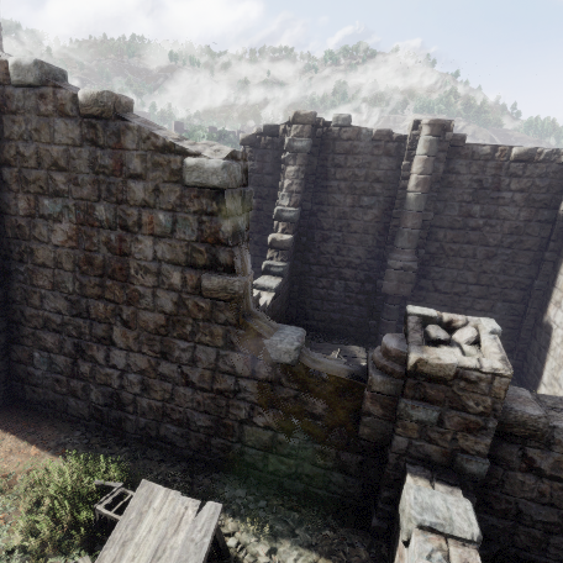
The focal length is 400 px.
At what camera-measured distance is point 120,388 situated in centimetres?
788

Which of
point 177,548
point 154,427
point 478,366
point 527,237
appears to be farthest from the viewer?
point 527,237

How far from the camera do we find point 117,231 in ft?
22.8

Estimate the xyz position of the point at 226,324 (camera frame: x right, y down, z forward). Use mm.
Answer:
(-1001, 744, 6963)

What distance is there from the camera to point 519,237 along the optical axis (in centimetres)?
1422

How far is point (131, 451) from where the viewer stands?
7.90 m

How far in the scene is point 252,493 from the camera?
739 centimetres

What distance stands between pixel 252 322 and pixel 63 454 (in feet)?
15.2

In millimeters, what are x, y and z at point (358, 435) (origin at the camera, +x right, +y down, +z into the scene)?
(1244, 2539, 6778)

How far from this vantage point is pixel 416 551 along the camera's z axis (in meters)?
4.95

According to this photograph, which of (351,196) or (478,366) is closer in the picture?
(478,366)

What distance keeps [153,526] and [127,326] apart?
3451 mm

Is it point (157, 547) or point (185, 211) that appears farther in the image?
point (185, 211)

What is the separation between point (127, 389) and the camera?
25.7ft

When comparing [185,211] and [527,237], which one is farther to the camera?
[527,237]

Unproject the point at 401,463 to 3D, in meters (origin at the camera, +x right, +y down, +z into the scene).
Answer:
(1.87, 2.87, 6.54)

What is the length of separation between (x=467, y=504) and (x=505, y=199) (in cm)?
1132

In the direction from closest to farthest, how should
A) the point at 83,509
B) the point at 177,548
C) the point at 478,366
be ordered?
the point at 177,548
the point at 478,366
the point at 83,509

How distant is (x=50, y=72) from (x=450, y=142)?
12022 millimetres

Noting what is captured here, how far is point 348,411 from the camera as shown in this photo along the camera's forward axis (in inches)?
268

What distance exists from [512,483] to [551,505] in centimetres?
60

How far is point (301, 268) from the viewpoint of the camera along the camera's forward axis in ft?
53.0

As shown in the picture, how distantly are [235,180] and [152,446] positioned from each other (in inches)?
223
